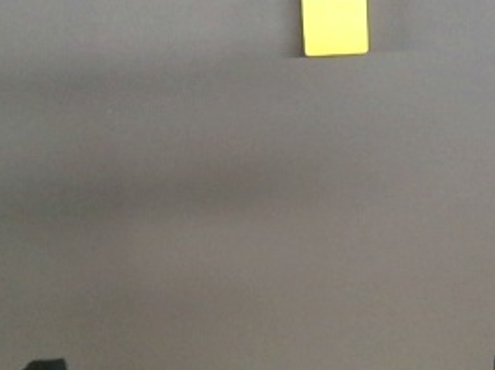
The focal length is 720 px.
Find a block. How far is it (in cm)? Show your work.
Location: (332, 15)
Opposite edges: (304, 23), (367, 23)
Size in the image = 367 - 304 = 63 px
Physical size ≈ 5.0 cm
Depth = focal length * physical size / size in the image = 720 * 5.0 / 63 = 57.1 cm
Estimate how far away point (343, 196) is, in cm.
64.5
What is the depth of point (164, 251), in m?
0.661
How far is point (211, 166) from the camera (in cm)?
64.1
